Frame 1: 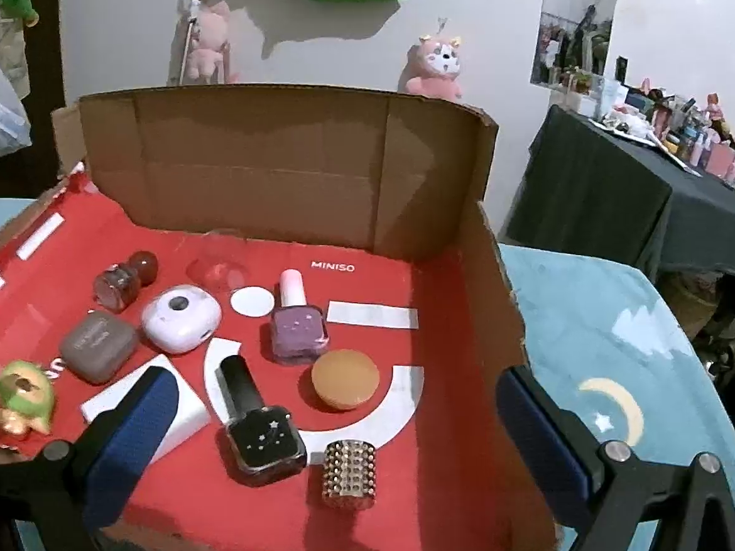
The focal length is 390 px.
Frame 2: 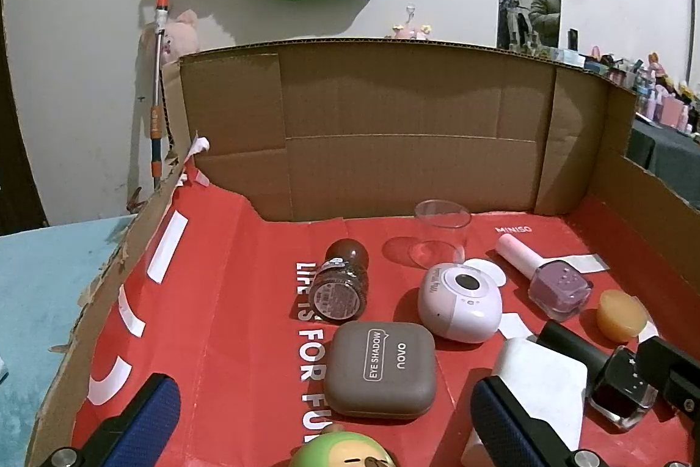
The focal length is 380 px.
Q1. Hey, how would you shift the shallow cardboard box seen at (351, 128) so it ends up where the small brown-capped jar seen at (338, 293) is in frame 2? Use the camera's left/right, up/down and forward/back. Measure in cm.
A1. 1.2cm to the left, then 11.3cm down, then 6.0cm back.

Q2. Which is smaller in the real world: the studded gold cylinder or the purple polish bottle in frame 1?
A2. The studded gold cylinder.

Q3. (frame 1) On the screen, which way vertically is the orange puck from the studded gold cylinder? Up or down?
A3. Up.

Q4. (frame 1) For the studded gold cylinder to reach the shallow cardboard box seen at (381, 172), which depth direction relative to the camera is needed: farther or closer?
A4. Farther.

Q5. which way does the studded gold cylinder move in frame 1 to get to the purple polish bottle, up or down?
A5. Up.

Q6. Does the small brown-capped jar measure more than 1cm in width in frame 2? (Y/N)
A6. Y.

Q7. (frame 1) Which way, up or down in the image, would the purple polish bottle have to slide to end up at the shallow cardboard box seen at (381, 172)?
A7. Up.

